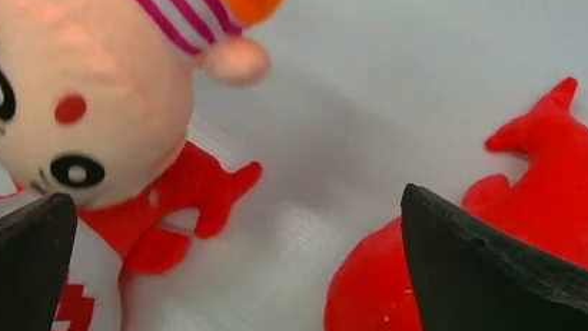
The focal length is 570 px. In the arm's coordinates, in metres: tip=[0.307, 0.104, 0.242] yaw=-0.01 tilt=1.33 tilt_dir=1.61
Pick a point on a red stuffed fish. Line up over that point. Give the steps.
Red stuffed fish: at (572, 204)
Spot straight below the gripper: (317, 315)
Offset right in the image: about 0.137 m
Offset up in the image: about 0.039 m
Image right, in the arm's axes = (cos(yaw), sin(yaw)) = (cos(-0.01), sin(-0.01)) = (1.000, -0.010)
Image up, in the arm's axes = (-sin(yaw), cos(yaw)) = (0.010, 1.000)
Move = offset right * image right + offset up * image up = 0.137 * (1.000, -0.010) + 0.039 * (0.010, 1.000) = (0.137, 0.038) m
Goal = tip + move = (0.307, 0.104) + (0.137, 0.038) = (0.444, 0.142) m
Length of the move = sqrt(0.137^2 + 0.038^2) = 0.142 m
Already lined up (within 0.02 m)? 0.142 >= 0.02, so no
